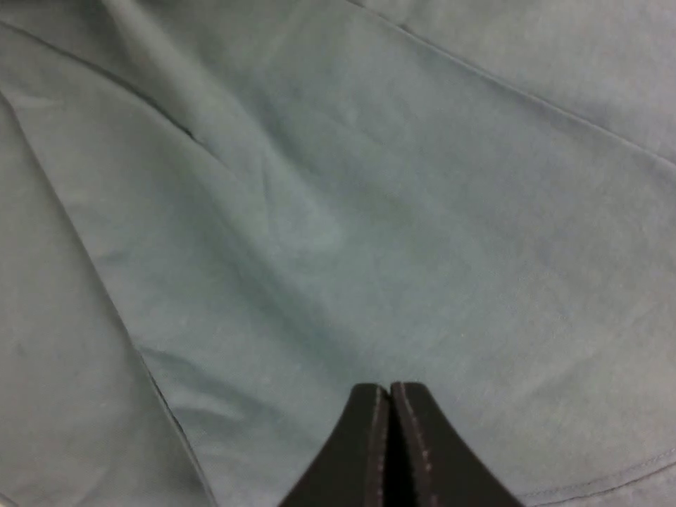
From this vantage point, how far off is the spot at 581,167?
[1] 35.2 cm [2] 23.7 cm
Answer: [2]
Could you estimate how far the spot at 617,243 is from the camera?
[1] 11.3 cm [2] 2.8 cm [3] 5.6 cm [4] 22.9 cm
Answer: [4]
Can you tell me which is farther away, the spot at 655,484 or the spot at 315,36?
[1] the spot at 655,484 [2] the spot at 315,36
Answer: [2]
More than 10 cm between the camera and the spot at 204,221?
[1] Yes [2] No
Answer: [1]
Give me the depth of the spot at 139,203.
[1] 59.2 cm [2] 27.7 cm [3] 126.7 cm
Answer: [2]
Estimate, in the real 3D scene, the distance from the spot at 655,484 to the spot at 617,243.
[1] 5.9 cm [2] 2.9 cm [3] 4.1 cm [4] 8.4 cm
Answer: [4]
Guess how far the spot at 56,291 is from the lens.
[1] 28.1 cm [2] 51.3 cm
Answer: [1]
